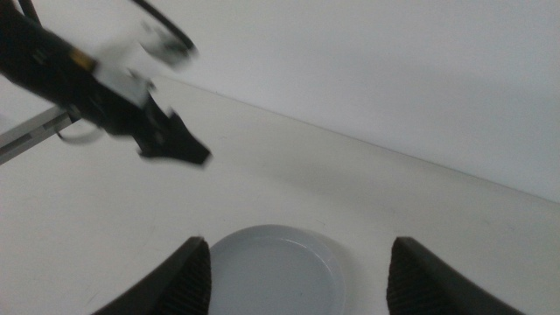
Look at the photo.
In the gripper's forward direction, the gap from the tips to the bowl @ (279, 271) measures 328 mm.
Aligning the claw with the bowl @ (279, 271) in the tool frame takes 9 mm left and 245 mm down.
